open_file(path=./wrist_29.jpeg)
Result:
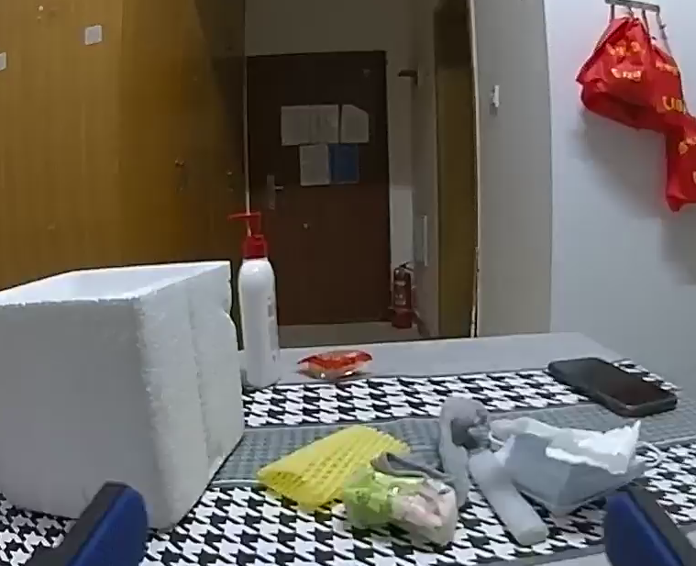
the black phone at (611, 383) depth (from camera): 55.9 centimeters.
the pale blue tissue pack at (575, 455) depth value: 32.5 centimeters.
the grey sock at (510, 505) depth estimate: 34.3 centimeters.
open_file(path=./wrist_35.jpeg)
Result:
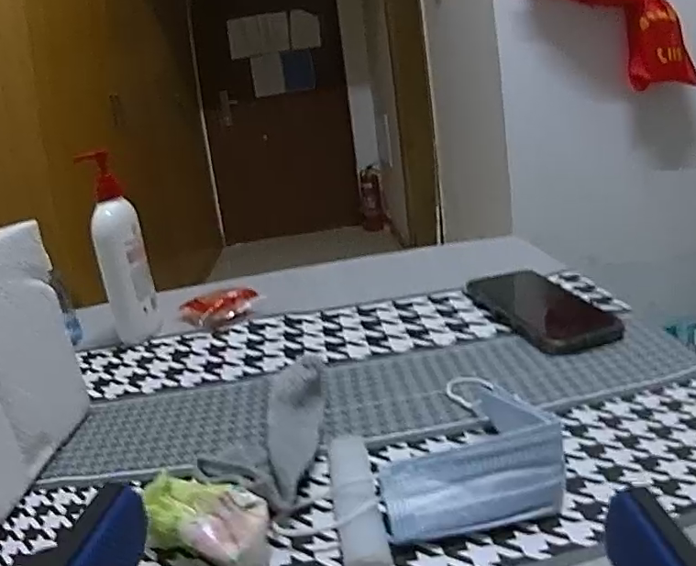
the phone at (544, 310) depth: 46.2 centimeters.
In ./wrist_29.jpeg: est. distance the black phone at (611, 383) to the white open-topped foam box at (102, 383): 50.1 centimeters.
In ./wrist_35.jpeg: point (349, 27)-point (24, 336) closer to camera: Point (24, 336).
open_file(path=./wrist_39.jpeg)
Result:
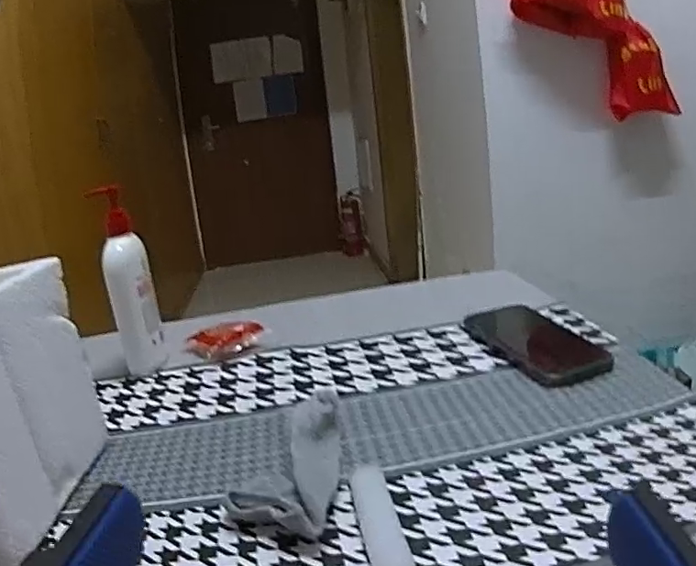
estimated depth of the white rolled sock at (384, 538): 28.6 centimeters.
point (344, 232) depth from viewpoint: 404.4 centimeters.
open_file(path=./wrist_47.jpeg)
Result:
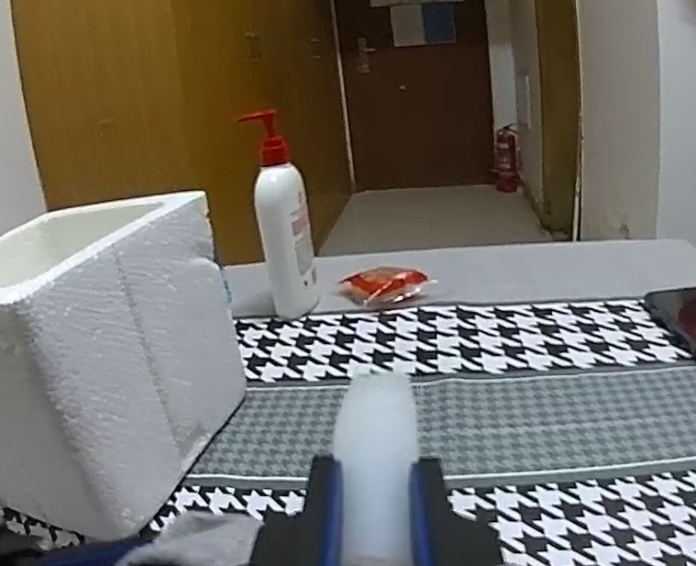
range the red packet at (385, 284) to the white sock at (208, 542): 37.0 centimeters.
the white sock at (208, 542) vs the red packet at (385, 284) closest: The white sock.
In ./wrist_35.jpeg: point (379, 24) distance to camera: 301.7 centimeters.
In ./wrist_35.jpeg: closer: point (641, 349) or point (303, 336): Point (641, 349).
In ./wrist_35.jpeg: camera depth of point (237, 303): 56.5 centimeters.
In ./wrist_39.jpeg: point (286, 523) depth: 29.6 centimeters.
